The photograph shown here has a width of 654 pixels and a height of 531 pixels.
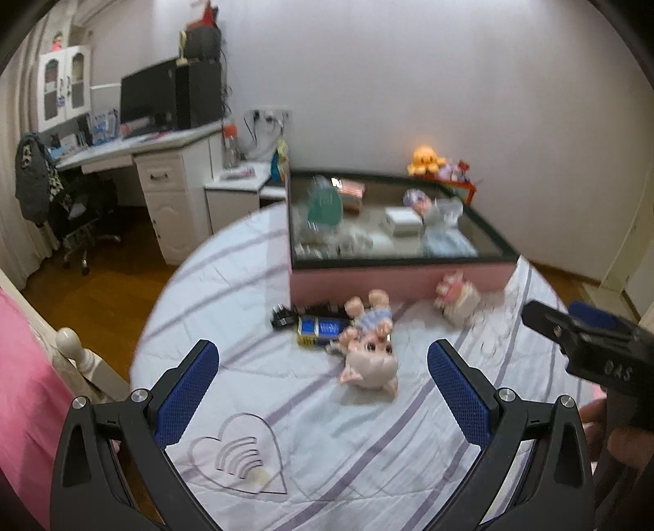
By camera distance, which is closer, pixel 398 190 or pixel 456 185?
pixel 398 190

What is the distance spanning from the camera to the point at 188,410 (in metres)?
0.073

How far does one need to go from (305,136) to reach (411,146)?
60.7 centimetres

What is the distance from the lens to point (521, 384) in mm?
170

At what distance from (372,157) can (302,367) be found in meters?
1.371

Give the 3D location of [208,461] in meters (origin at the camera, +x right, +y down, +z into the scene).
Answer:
(-0.075, 0.129, 0.119)

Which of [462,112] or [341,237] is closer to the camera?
[341,237]

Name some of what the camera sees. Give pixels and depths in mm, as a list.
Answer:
- bed (253, 286): 252 mm
- blue-and-gold tin (321, 329): 205 mm
- pink pig figurine (370, 347): 176 mm

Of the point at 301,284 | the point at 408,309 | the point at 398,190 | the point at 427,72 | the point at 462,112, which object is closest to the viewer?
the point at 301,284

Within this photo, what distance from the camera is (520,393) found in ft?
0.532

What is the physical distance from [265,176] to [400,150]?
2.509 ft

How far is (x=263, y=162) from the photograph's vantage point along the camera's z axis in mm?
1373

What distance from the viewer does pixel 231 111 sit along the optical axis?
121.1 centimetres

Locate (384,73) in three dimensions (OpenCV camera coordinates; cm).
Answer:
(33.7, -102.7, 100.0)

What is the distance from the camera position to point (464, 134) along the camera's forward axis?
1129mm

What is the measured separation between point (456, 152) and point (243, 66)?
4.354 feet

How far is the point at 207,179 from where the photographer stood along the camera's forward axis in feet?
3.777

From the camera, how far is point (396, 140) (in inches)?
48.63
